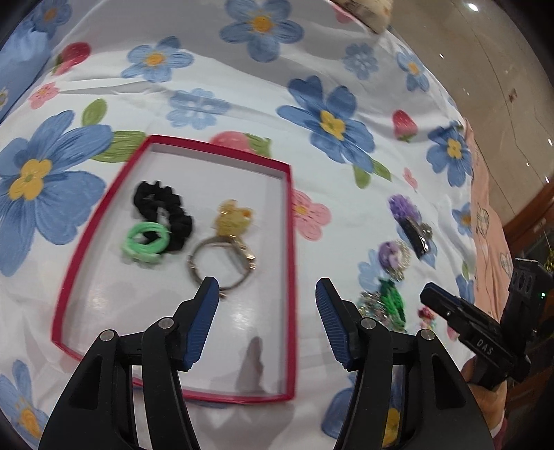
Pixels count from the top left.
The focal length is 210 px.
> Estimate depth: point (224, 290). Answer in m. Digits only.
0.195
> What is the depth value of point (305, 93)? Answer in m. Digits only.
0.435
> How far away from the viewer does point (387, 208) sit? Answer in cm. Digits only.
40.2
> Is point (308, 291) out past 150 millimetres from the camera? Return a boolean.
true
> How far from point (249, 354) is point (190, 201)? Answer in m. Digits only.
0.183
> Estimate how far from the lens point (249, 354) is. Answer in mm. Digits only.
170
